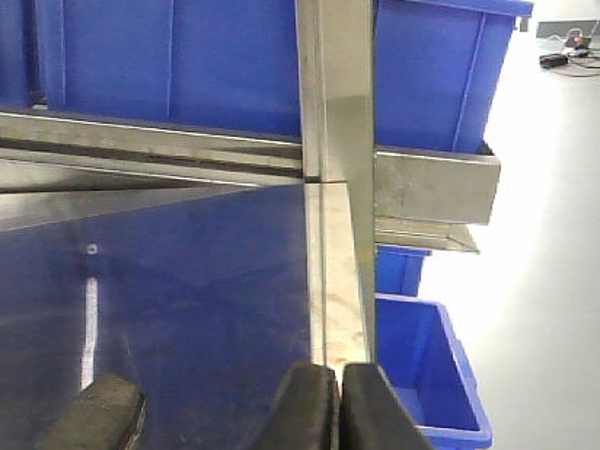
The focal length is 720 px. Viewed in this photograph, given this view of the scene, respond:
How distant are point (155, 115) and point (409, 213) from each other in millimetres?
272

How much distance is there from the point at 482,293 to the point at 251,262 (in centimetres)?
161.6

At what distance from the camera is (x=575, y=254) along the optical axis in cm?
219.2

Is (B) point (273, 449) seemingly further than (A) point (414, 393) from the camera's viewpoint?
No

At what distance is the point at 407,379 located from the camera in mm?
1303

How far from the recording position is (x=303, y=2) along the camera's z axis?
0.589 meters

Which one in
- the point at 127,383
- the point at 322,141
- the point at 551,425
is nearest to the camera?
the point at 127,383

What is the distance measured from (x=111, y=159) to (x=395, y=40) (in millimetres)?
292

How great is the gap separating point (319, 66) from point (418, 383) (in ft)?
2.675

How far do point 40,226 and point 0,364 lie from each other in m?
0.192

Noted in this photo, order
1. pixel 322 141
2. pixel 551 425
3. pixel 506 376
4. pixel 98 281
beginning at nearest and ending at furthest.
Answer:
pixel 98 281, pixel 322 141, pixel 551 425, pixel 506 376

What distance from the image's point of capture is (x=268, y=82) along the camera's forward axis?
708mm

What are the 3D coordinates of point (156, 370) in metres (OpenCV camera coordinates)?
(-0.079, 0.080, 0.400)

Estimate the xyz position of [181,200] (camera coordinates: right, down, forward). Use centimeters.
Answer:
(-10.2, -2.1, 62.6)

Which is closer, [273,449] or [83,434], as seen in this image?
[273,449]

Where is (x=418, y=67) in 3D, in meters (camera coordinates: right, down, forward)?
(0.116, -0.154, 0.704)

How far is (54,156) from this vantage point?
669 mm

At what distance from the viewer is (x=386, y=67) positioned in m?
0.704

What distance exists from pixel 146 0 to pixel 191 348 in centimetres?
38.8

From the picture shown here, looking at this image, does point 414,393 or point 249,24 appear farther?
point 414,393

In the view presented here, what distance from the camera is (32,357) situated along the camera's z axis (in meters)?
0.415

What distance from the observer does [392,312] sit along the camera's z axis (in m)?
1.237

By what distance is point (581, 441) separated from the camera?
1483 mm
